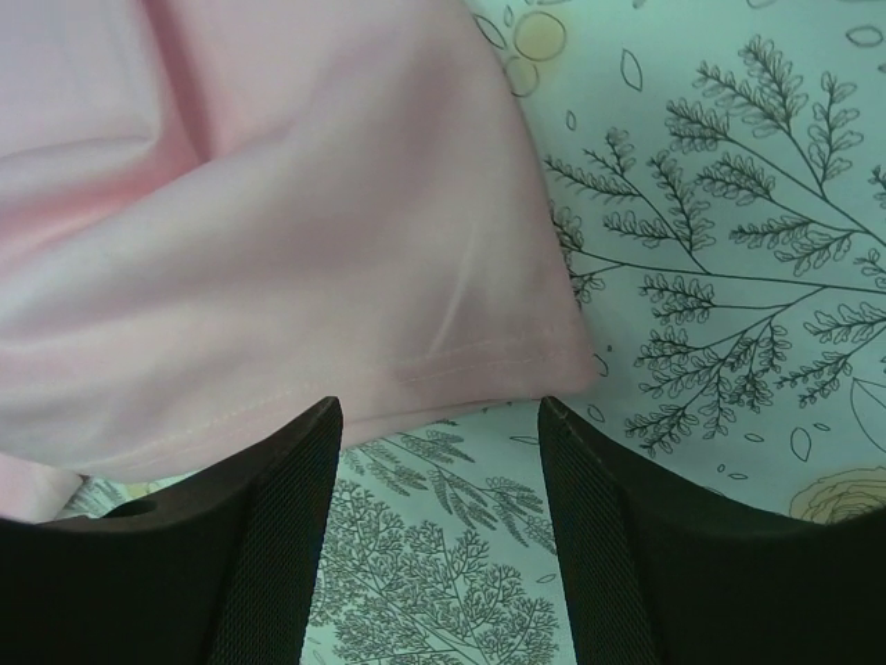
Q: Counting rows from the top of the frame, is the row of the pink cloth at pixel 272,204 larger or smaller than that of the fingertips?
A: Smaller
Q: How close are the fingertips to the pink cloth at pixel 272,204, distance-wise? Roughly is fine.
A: Approximately 8 centimetres
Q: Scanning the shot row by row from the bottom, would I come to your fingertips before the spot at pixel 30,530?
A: No
